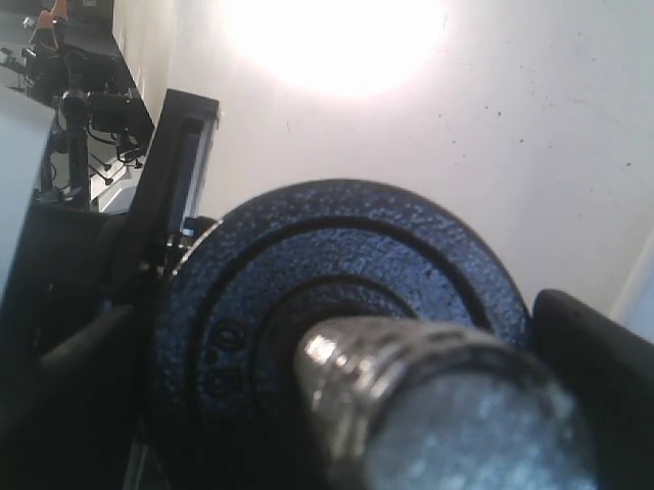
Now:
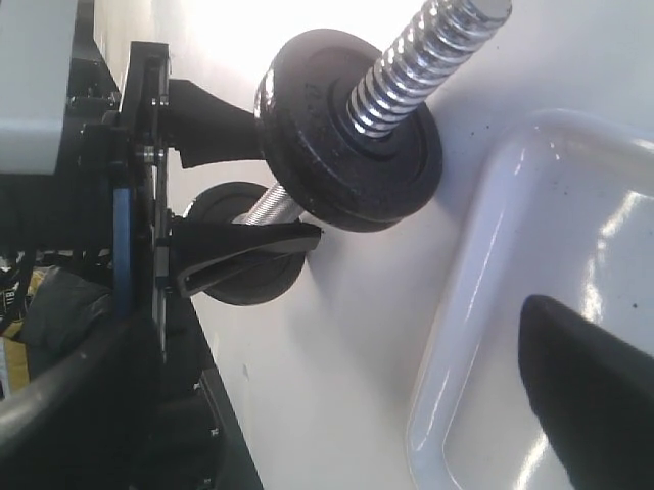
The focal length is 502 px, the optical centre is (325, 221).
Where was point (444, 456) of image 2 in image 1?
out of view
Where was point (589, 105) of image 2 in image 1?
out of view
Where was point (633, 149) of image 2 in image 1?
out of view
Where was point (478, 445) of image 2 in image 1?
out of view
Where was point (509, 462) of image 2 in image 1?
out of view
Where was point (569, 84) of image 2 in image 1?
out of view
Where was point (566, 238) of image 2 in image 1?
out of view
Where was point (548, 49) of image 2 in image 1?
out of view
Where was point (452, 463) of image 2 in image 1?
out of view
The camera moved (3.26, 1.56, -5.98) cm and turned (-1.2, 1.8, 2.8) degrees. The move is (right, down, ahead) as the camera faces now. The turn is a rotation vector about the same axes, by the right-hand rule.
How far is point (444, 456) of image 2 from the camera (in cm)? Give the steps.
Match in image 1: out of view, so can't triangulate
Depth by eye ≈ 25.0 cm
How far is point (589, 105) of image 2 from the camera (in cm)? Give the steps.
Match in image 1: out of view, so can't triangulate
Depth by eye ≈ 18.3 cm
